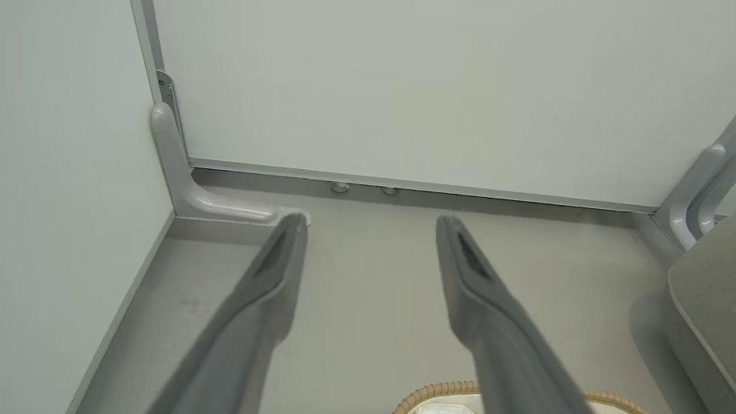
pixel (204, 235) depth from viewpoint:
0.671m
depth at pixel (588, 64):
0.594m
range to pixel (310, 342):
0.558m
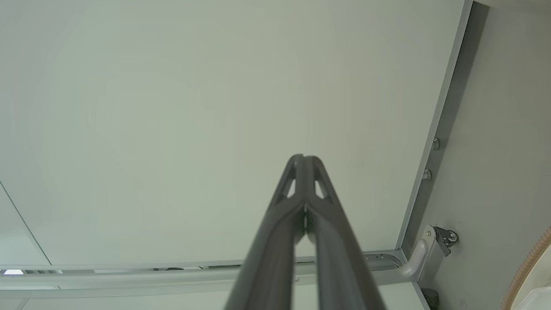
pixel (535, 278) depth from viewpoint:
0.349m
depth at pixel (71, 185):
0.749m
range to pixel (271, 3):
0.544m
